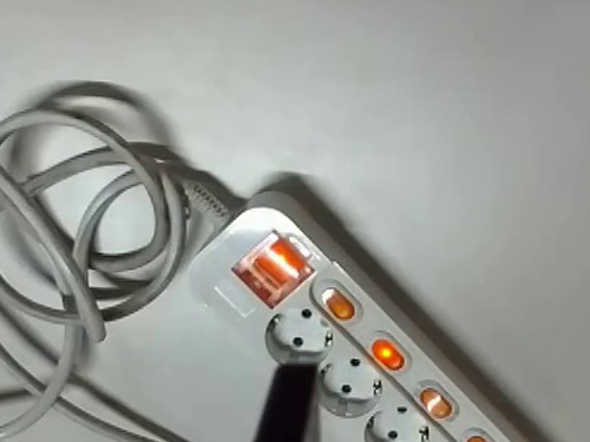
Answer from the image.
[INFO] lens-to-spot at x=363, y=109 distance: 52.4 cm
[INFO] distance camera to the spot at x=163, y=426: 60.0 cm
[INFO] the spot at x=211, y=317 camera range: 57.4 cm
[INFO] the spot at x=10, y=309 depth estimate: 58.5 cm
